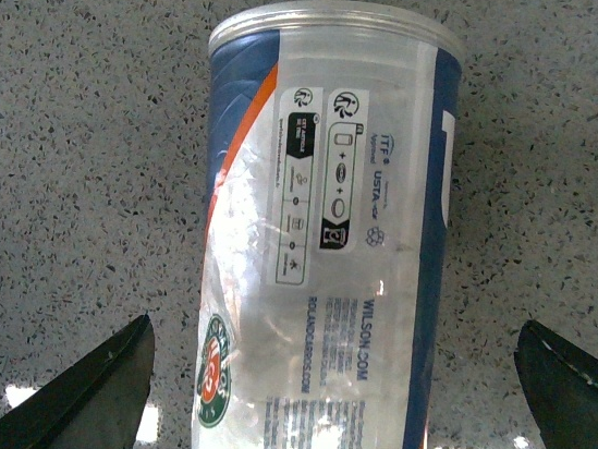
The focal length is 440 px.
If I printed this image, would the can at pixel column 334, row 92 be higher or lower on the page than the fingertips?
Higher.
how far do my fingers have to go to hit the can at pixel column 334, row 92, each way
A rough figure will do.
0.00 m to the right, 0.05 m up, 0.02 m forward.
